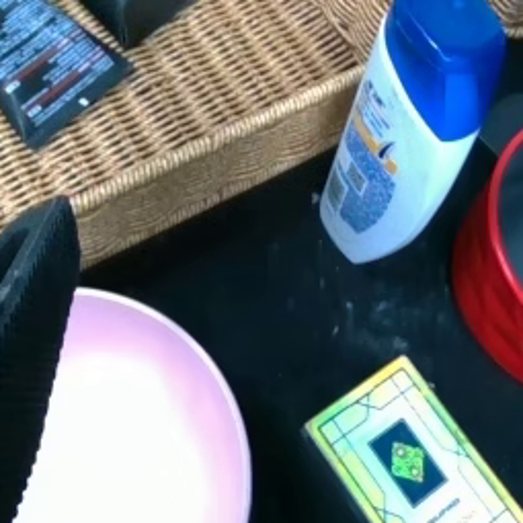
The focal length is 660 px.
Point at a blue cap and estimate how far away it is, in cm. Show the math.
Location: (441, 25)
Edges: (398, 75), (500, 23)
Size in pixels = √((500 - 398)² + (75 - 23)²) = 114 px
Actual size ≈ 3.8 cm
Distance from the camera = focal length × actual size / size in pixels = 660 × 3.8 / 114 = 22.0 cm
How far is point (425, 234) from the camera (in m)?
0.38
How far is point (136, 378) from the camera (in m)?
0.30
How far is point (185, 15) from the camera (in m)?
0.42
